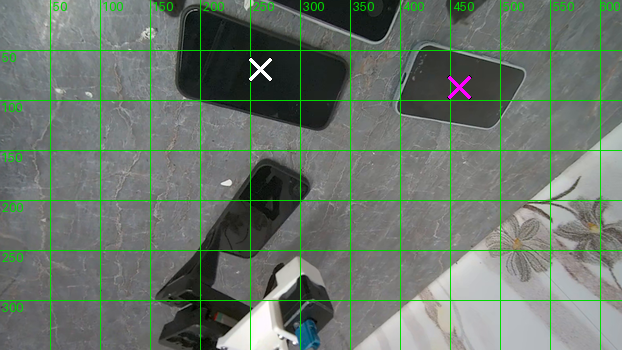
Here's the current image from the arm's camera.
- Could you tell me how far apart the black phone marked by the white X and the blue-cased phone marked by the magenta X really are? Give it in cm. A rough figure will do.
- approximately 22cm
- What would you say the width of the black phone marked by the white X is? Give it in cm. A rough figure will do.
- approximately 7cm
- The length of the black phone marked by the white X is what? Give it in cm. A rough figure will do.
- approximately 15cm
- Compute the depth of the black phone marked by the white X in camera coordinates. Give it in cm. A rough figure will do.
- approximately 25cm
